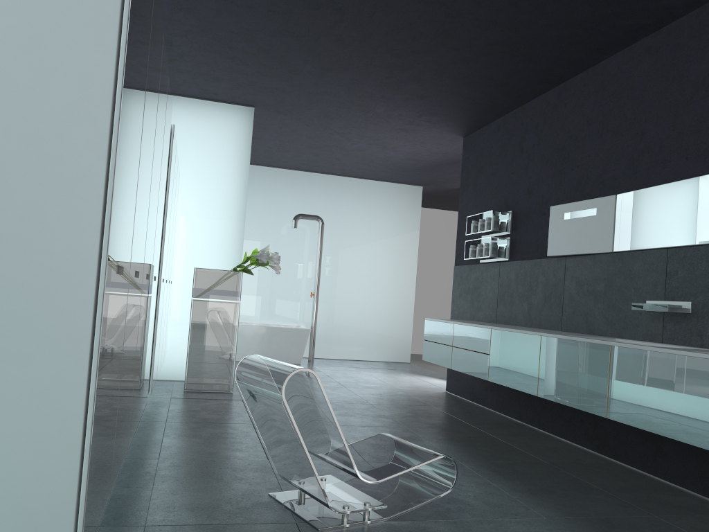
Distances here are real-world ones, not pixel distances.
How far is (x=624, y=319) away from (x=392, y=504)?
2.96 m

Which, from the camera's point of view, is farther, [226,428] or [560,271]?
[560,271]

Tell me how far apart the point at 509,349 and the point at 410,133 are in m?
4.38

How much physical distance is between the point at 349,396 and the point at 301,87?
3.92 meters

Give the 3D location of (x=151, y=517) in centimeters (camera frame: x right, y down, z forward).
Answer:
(-109, 128, 330)

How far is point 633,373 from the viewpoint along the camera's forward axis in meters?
4.24

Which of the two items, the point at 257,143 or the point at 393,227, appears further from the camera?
the point at 393,227

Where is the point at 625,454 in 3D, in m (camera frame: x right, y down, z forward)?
(2.35, 1.52, 5.31)

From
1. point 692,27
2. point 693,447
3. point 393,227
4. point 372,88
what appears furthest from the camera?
point 393,227

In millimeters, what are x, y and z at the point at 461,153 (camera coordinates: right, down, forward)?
(1764, -2076, 10124)

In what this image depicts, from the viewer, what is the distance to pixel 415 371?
11456 mm

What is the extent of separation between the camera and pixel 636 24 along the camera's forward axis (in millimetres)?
5274

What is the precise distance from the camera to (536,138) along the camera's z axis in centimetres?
716

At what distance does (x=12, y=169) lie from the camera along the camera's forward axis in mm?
1790

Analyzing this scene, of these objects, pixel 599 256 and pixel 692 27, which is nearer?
pixel 692 27

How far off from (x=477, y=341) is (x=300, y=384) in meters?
3.49

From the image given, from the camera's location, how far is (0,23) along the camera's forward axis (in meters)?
1.79

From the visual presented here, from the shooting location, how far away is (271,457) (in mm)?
3773

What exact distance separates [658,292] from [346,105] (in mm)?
4656

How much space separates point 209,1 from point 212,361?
4023 millimetres

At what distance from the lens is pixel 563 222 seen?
6.31 metres

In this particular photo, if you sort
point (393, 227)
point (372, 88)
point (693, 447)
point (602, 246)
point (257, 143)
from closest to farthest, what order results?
point (693, 447)
point (602, 246)
point (372, 88)
point (257, 143)
point (393, 227)

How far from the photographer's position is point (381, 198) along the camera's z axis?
1288cm
